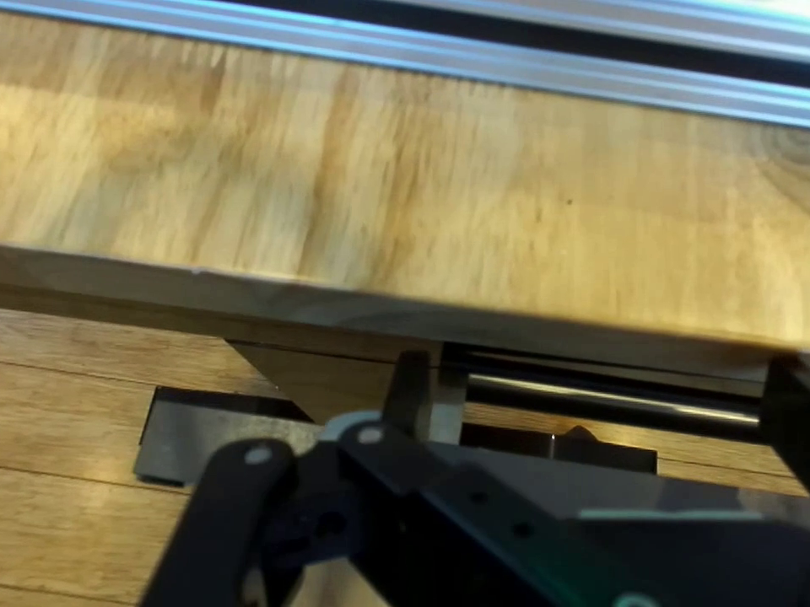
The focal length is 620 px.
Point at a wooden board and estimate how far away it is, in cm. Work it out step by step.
Position in the image: (208, 178)
Edge pixels: (451, 338), (488, 85)
Apparent size = √((488 - 451)² + (338 - 85)²) = 256 px
Real size ≈ 7.0 cm
Distance = focal length · real size / apparent size = 620 · 7.0 / 256 = 17.0 cm
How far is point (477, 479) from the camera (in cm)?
9.5
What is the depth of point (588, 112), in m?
0.169
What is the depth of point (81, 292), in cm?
17.4
